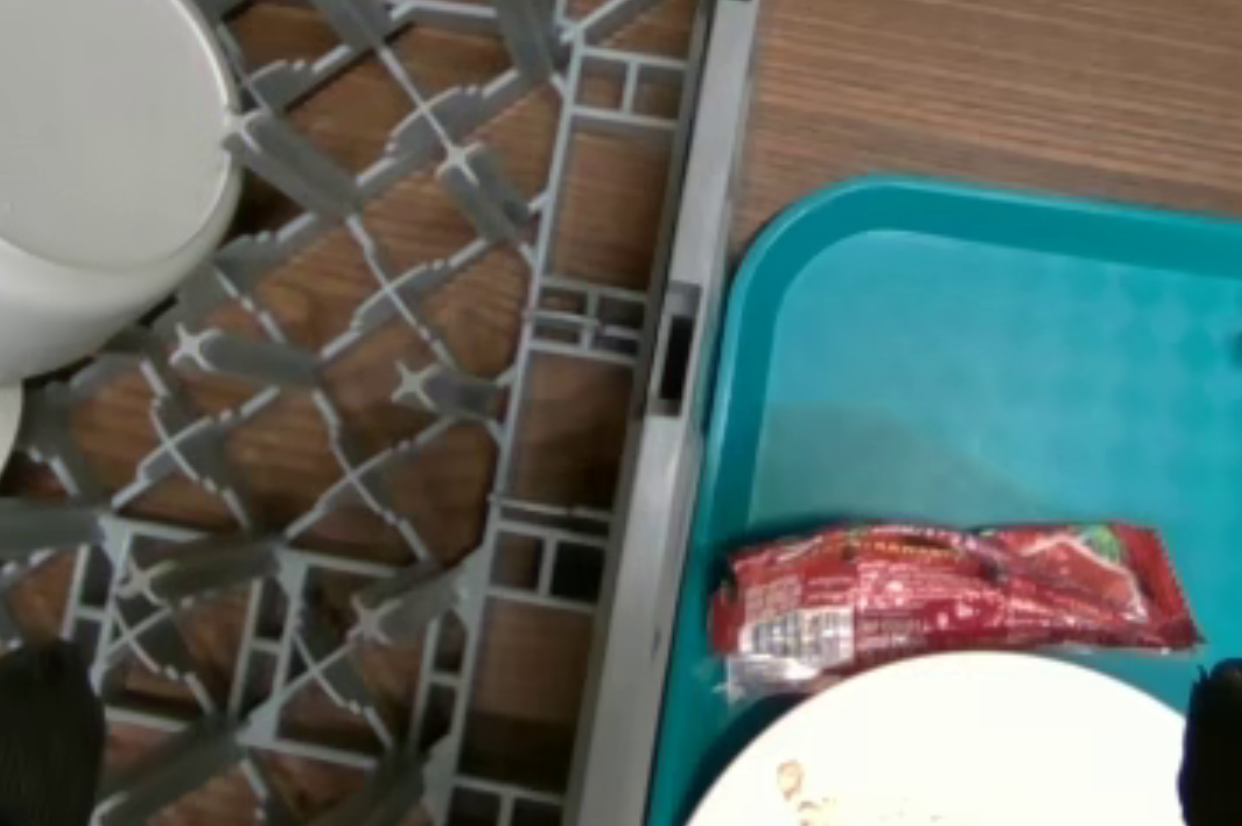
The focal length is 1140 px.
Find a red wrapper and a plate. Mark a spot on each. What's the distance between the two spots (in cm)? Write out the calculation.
Red wrapper: at (841, 600), depth ≈ 31.5 cm
Plate: at (949, 796), depth ≈ 31.6 cm
Difference in the image plane ≈ 6.3 cm
Depth difference = 31.6 - 31.5 = 0.1 cm
Distance = sqrt(difference in the image plane^2 + depth difference^2) = sqrt(6.3^2 + 0.1^2) = 6.3 cm
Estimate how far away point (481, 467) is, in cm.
33.5
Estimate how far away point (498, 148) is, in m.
0.35
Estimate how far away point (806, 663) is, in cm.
31.8
